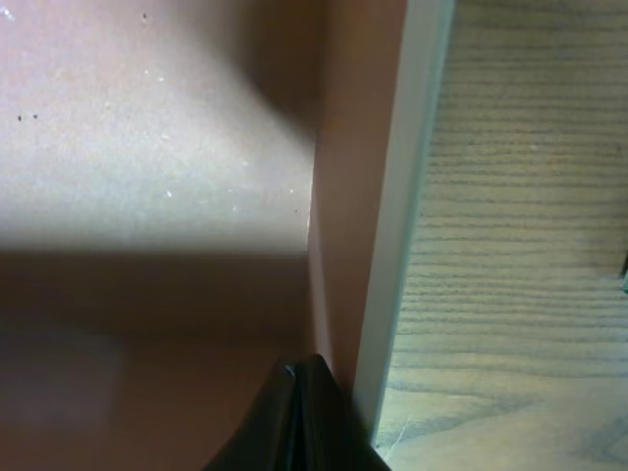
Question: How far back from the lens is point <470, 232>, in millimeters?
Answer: 161 millimeters.

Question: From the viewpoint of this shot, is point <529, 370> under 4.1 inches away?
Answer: Nope.

